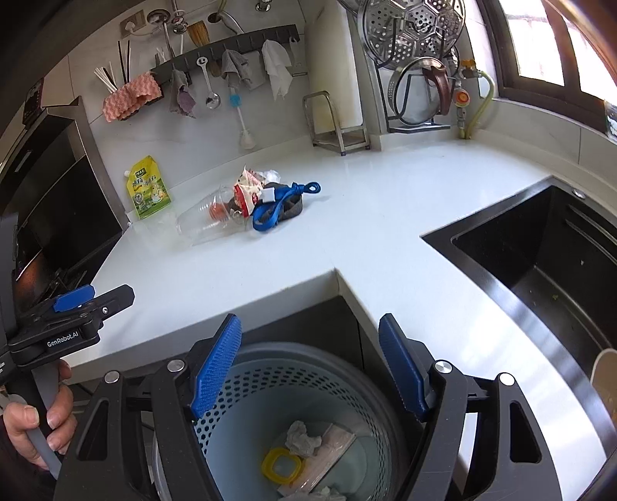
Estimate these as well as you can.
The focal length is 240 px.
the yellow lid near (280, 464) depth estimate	0.315m
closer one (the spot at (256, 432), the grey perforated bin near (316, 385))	The grey perforated bin near (316, 385)
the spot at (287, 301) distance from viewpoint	0.228m
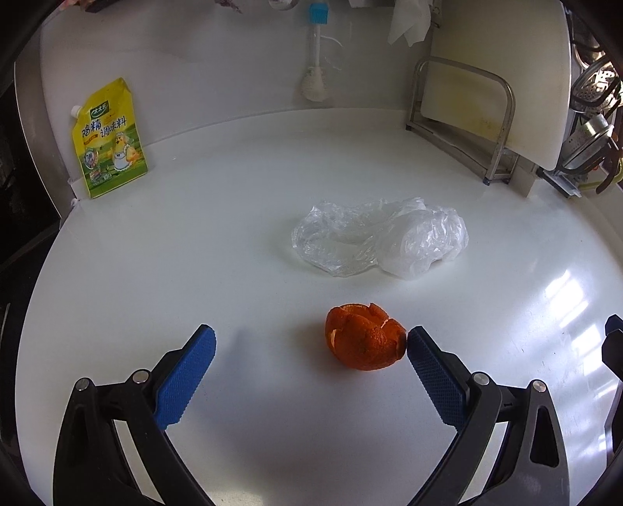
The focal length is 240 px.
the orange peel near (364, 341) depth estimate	0.107m
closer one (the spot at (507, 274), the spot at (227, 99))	The spot at (507, 274)
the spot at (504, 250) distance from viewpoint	0.187m
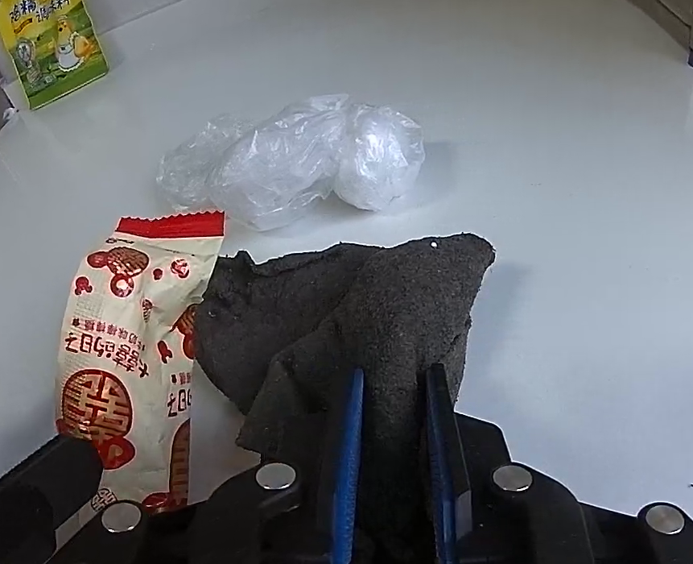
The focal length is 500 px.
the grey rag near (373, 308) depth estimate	0.123m
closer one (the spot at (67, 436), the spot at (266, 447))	The spot at (67, 436)
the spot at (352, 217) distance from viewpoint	0.206m
